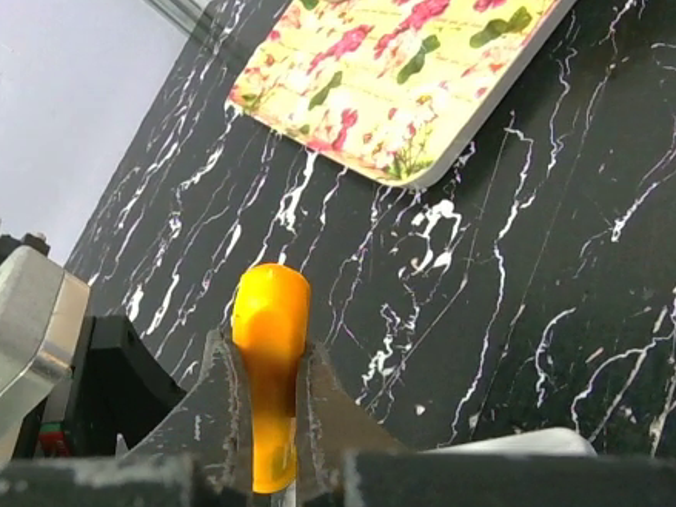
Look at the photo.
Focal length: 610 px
Q1. depth check: the point at (11,85) vs the orange-handled screwdriver seen at (270,345), which is farther
A1. the point at (11,85)

Q2. Of the two, the point at (527,124) and the point at (351,201), which one is farther back?
A2. the point at (351,201)

Q3. The point at (379,284) from the orange-handled screwdriver seen at (270,345), distance in metres?
A3. 0.197 m

